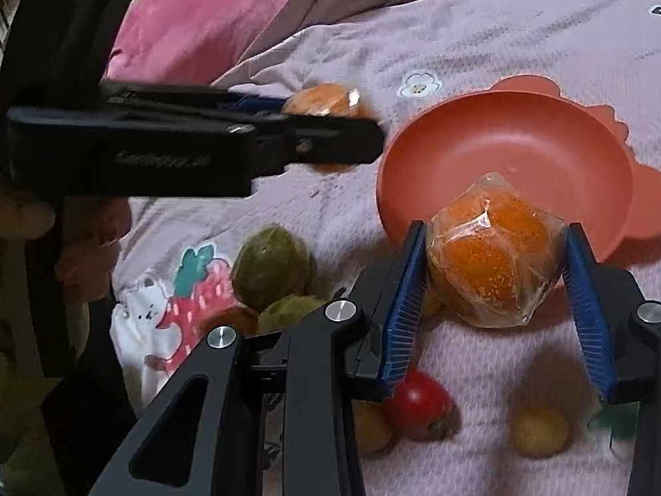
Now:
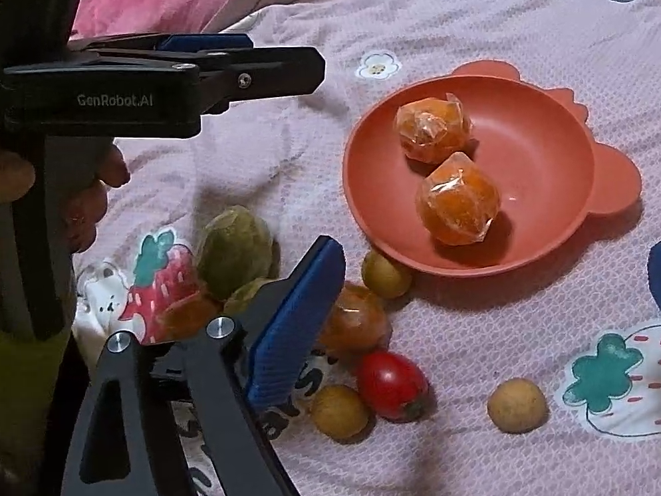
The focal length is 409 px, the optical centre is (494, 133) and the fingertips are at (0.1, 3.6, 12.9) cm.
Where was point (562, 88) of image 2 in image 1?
[603, 105]
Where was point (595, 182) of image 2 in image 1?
[632, 204]
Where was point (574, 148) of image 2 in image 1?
[613, 168]
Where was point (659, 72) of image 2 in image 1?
out of view
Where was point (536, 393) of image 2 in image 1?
[560, 419]
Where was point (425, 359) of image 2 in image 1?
[452, 380]
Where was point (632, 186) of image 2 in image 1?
out of view
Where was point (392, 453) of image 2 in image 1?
[412, 470]
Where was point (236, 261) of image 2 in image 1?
[271, 276]
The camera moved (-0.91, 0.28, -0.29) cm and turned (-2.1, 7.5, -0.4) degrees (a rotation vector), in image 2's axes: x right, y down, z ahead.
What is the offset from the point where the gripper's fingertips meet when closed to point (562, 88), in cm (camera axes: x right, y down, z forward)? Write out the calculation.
Match in image 1: (603, 105)
Lens distortion: small
Corrected for the turn = (603, 105) rotated by (2.1, -7.5, 0.4) degrees = (548, 91)
Shift in x = 548 − 562 = -14 px
Pixels from centre = 548 − 494 = 54 px
Depth = (focal length × move right − pixels from centre × move ahead) / shift = (409 × (-0.91) − 54 × (-0.29)) / (-14) = (-372.19 − (-15.66)) / (-14) = -356.53 / (-14) = 25.5 cm
Right of the camera = (x − centre x) × depth / focal length = (562 − 494) × 25.5 / 409 = 4.2 cm
Down from the camera = (y − centre y) × depth / focal length = (88 − 133) × 25.5 / 409 = -2.8 cm
Offset = (right, down, depth) − fingertips = (4.2, -2.8, 25.5) − (0.1, 3.6, 12.9) = (4.1, -6.4, 12.6) cm
Is that point where the fingertips would close? no
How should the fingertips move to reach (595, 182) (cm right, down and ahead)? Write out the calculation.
Match in image 1: (632, 204)
Lens distortion: too large to triangulate
Depth ≈ 19.3 cm
Right of the camera ≈ 4.9 cm
Down from the camera ≈ 2.4 cm
Offset = (right, down, depth) − fingertips = (4.9, 2.4, 19.3) − (0.1, 3.6, 12.9) = (4.8, -1.2, 6.4) cm
Is that point where the fingertips would close? no
